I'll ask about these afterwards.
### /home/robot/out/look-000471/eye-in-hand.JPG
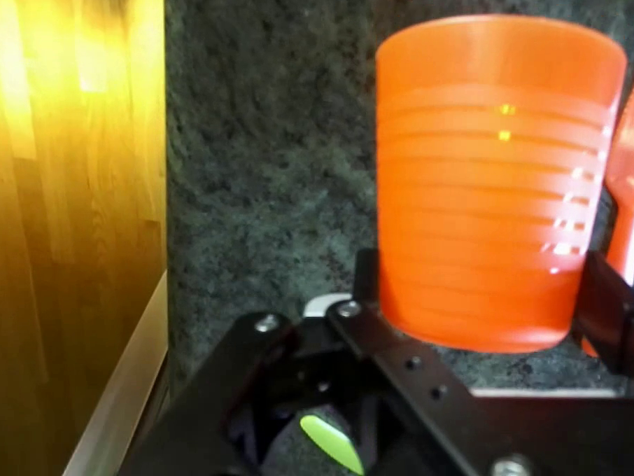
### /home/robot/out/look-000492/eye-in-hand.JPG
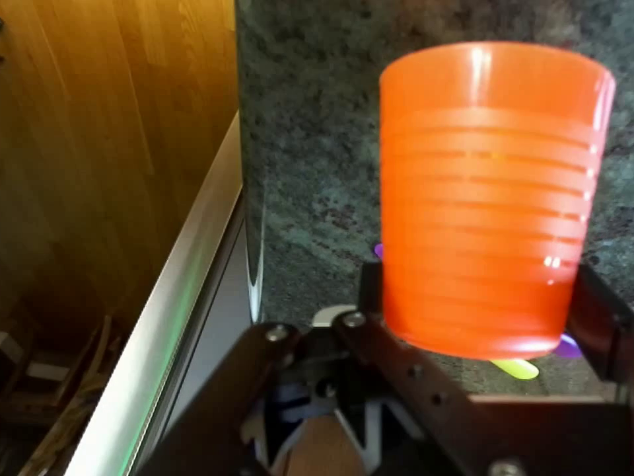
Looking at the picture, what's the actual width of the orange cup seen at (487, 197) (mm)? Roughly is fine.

63 mm

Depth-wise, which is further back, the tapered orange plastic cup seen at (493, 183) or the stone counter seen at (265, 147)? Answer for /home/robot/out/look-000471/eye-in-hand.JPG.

the stone counter

